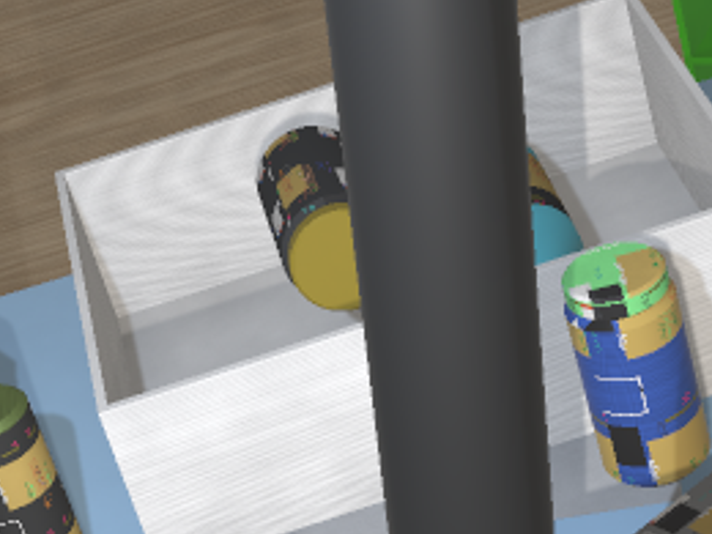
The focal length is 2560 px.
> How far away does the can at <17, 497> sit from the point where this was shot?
Somewhere near 1.44 meters.
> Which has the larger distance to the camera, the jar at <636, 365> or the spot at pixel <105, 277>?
The spot at pixel <105, 277> is the farther one.
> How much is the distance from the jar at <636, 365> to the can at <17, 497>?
My estimate is 0.36 meters.
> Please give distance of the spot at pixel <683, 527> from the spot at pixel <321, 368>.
Around 0.23 meters.
